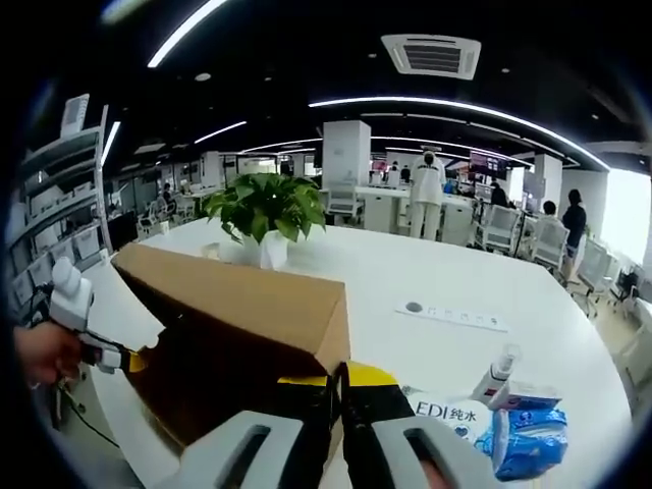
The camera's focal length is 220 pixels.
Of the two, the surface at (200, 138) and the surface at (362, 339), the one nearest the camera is the surface at (362, 339).
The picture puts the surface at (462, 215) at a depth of 260 cm.
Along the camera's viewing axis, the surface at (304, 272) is 64 cm out.
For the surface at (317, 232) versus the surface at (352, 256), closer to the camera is the surface at (352, 256).
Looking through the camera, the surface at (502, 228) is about 220 cm away.
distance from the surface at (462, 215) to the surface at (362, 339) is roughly 290 cm
